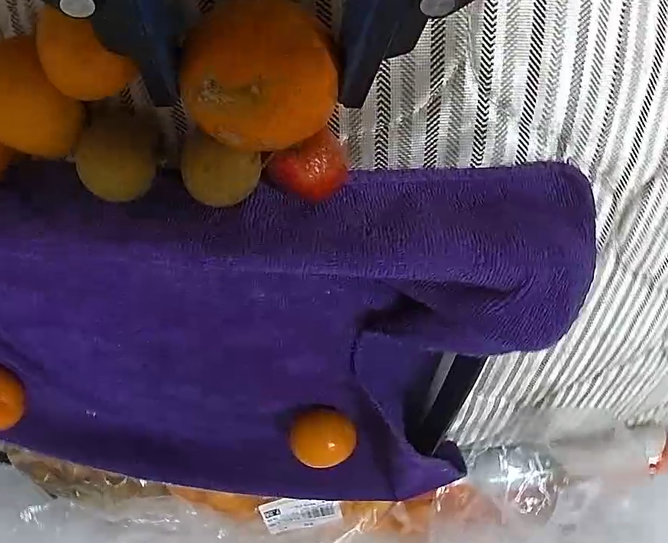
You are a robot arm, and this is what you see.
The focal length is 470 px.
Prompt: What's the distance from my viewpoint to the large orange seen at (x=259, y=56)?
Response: 92 millimetres.

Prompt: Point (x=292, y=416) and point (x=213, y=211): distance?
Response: 157 millimetres.

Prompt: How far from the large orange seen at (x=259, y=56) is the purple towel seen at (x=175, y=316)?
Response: 131 millimetres.

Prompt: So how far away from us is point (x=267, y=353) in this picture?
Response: 211 millimetres.

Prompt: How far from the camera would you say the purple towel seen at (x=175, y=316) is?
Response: 193 millimetres.

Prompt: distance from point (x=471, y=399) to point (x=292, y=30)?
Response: 221 millimetres.

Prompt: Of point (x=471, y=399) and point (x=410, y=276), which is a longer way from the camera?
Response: Point (x=471, y=399).

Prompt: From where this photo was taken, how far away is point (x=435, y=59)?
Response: 121 millimetres.

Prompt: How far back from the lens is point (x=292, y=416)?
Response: 253 millimetres.

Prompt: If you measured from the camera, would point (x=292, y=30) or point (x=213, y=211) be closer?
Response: Point (x=292, y=30).

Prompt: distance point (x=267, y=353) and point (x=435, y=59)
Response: 144 millimetres.

